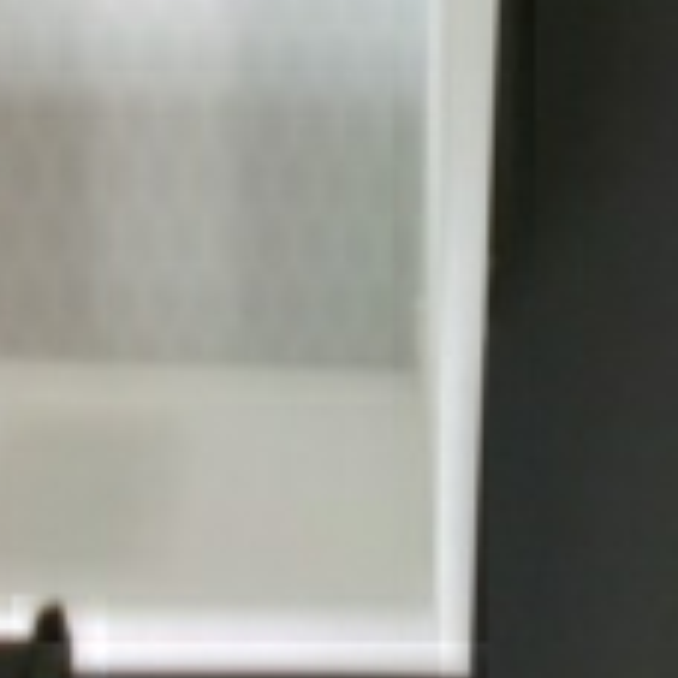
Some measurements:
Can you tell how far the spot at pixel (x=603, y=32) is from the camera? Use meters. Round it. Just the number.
0.14
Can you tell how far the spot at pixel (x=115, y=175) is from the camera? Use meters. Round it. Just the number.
0.15
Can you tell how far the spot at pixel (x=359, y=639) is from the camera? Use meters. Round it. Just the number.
0.13
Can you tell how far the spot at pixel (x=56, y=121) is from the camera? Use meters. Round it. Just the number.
0.14
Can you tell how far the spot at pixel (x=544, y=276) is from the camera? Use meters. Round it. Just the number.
0.15
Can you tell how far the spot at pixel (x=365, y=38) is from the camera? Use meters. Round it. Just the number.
0.14
